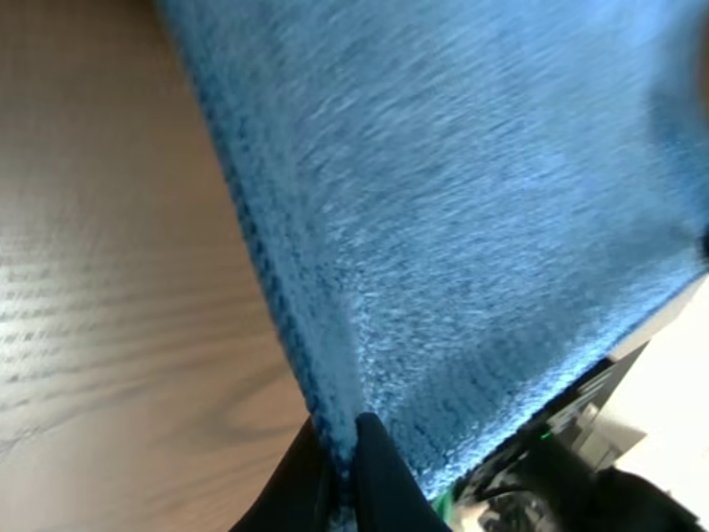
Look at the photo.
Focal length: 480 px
- please estimate depth for the surface at [437, 145]
(Unit: inches) Return JSON.
- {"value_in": 7.0}
- how far the surface at [59, 277] from the surface at [24, 249]
(Unit: inches) Return JSON.
- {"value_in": 0.5}
- Depth to the surface at [59, 277], please. (Unit: inches) Return JSON.
- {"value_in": 5.1}
